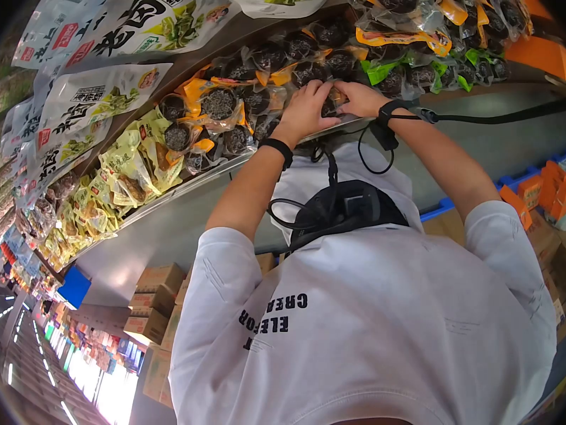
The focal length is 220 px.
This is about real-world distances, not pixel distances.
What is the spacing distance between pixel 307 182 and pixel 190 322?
427mm

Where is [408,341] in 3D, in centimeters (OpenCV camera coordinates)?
(10.2, 10.6, 13.3)

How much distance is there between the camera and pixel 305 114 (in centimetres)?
40.4

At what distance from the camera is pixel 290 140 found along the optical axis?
397mm

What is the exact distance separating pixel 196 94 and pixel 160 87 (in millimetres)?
102

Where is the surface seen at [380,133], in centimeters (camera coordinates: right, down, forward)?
(19.0, -15.4, 37.4)

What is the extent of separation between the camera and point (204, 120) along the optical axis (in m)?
0.509

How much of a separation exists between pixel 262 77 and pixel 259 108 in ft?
0.265

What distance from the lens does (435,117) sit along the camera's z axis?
181mm

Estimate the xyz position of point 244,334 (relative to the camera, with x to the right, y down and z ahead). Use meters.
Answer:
(-0.041, 0.126, 0.198)

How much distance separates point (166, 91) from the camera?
16.11 inches

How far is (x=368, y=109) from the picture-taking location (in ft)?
1.222

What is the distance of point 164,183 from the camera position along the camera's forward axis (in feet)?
1.858

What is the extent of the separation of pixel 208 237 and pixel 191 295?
8.1 centimetres

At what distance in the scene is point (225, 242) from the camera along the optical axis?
26.7cm

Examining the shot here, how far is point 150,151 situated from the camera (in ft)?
1.654
